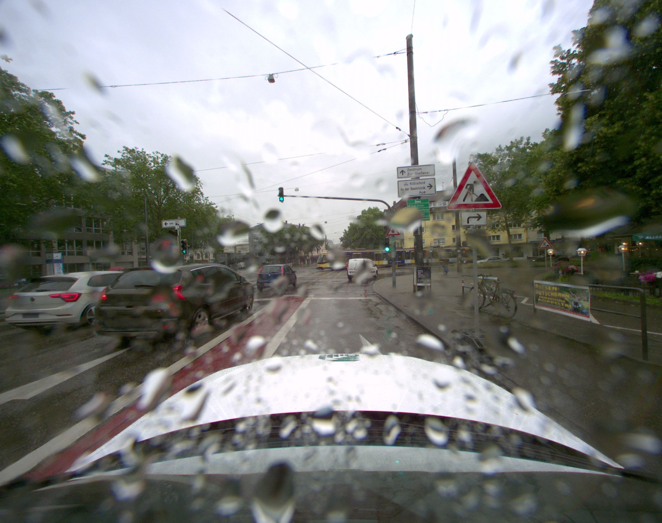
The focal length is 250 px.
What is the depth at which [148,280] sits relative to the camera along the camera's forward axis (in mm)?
4466

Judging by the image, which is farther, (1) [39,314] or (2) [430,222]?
(2) [430,222]

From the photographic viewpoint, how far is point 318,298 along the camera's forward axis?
34.5 feet

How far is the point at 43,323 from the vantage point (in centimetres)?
572

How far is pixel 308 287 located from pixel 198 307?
9.90 meters

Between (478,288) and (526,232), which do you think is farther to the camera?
(526,232)

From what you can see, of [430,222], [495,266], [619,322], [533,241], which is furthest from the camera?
[533,241]

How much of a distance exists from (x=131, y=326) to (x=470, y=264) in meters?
36.5

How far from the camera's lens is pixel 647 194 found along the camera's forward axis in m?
11.8

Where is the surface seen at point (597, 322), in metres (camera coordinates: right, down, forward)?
(7.28, 1.72, 6.89)

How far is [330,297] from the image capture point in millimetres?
10891

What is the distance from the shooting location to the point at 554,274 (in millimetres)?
15736

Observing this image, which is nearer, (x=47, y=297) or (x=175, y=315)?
(x=175, y=315)

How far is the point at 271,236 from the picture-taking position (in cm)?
7641

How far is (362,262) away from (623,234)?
20.1 m

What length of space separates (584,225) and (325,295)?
1710 cm

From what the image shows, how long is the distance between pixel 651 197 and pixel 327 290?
52.9ft

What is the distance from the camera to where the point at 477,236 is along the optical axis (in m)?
53.0

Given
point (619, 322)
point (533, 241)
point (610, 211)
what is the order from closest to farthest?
1. point (619, 322)
2. point (610, 211)
3. point (533, 241)

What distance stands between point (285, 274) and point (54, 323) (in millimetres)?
8581

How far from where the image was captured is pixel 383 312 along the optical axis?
7.49 meters

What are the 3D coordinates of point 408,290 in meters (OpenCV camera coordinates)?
(3.69, 1.51, 12.48)

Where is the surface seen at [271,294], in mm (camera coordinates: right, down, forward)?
(-3279, 1718, 12709)
